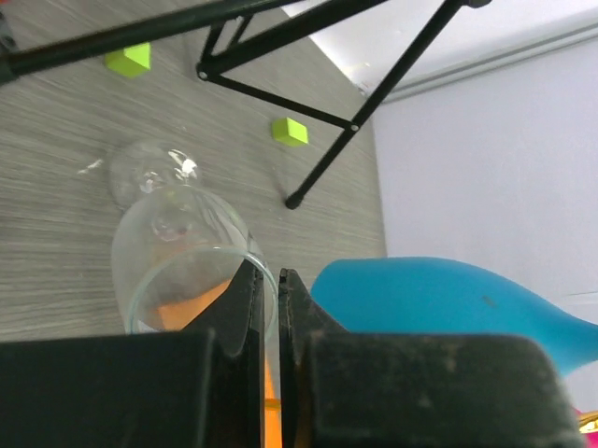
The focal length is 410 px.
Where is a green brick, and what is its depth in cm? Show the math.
Pixel: (128, 61)
Edges: (108, 67), (151, 57)
Apparent size = √((151 − 108)² + (67 − 57)²) = 44 px
Actual size ≈ 3.5 cm
Distance = focal length × actual size / apparent size = 410 × 3.5 / 44 = 32.6 cm
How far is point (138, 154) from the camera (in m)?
0.333
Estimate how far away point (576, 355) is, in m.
0.151
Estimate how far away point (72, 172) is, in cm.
28.2
